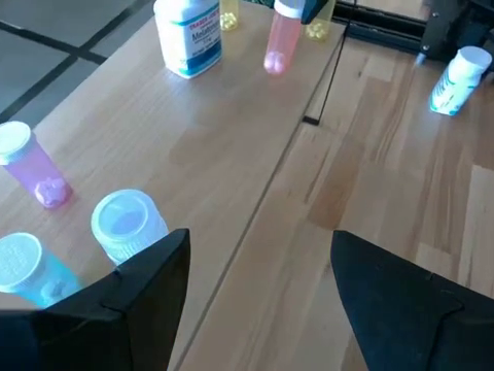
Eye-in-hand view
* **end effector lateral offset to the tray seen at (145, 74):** can't see any tray
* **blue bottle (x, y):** (20, 269)
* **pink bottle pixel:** (27, 163)
